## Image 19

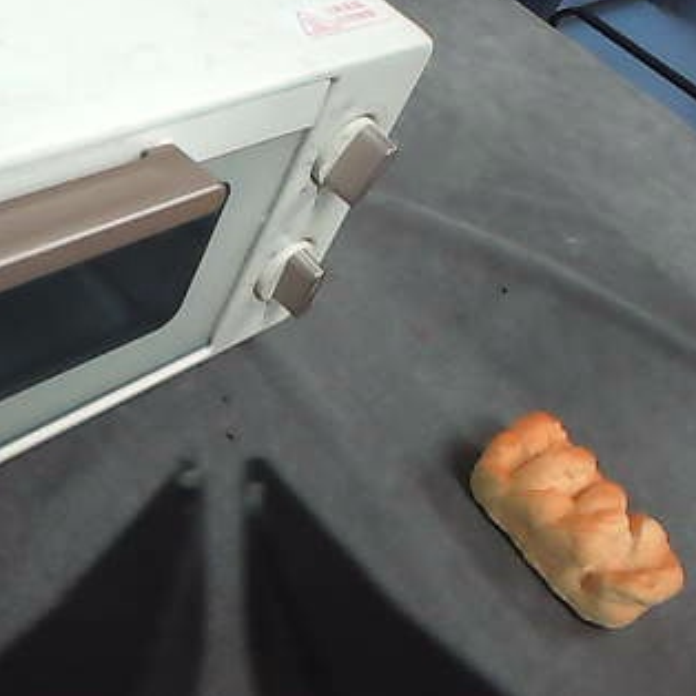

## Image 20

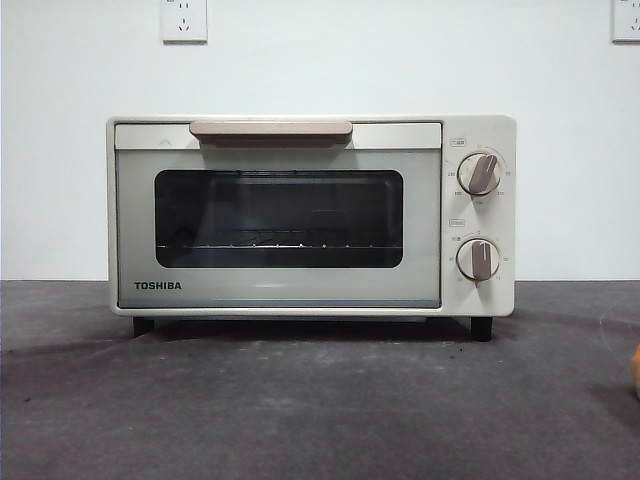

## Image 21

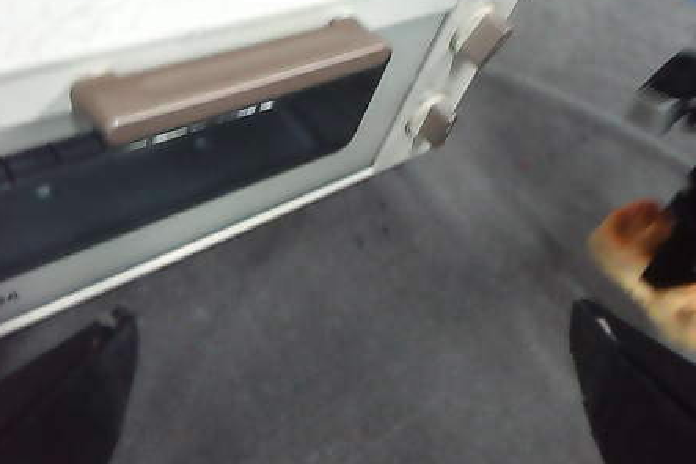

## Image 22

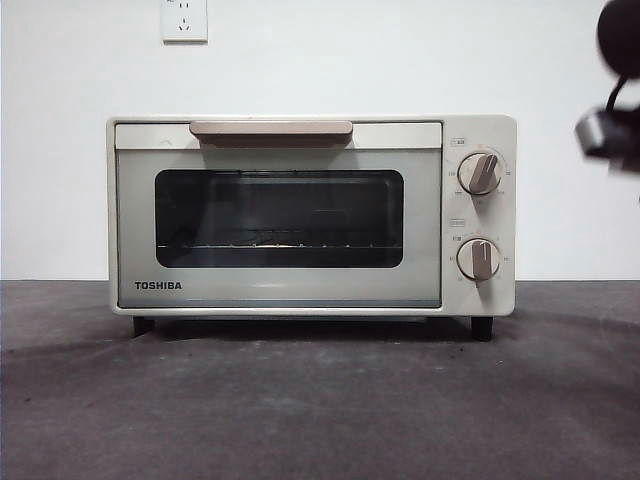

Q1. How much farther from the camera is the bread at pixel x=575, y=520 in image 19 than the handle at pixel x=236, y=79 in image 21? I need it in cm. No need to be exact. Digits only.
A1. 20

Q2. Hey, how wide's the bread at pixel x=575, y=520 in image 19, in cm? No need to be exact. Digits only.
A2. 6

